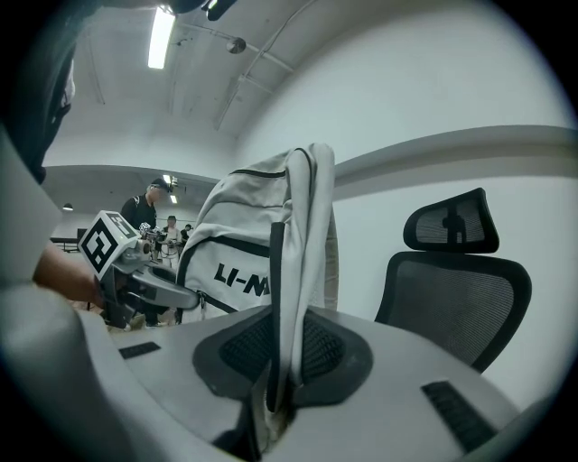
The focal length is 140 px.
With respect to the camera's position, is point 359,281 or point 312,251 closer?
point 312,251

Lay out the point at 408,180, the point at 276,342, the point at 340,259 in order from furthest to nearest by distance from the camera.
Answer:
the point at 340,259, the point at 408,180, the point at 276,342

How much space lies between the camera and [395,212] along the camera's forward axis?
21.60 inches

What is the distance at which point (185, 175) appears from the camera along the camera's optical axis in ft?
5.505

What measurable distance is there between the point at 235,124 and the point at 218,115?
0.382m

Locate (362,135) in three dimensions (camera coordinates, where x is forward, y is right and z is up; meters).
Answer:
(0.549, 0.363, 0.477)

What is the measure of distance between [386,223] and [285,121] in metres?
1.195

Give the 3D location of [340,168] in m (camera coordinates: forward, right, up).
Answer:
(0.689, 0.283, 0.350)

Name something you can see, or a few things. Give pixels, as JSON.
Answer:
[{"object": "backpack", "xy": [248, 262]}]

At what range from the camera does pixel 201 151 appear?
1751mm

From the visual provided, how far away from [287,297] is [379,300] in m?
0.709

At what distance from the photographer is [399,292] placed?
408mm

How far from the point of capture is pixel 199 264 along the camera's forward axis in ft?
0.547

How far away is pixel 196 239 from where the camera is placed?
0.169 meters

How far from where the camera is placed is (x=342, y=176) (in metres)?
0.776

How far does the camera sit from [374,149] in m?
0.509

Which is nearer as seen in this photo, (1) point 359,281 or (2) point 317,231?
(2) point 317,231

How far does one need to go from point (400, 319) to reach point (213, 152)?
9.063 feet
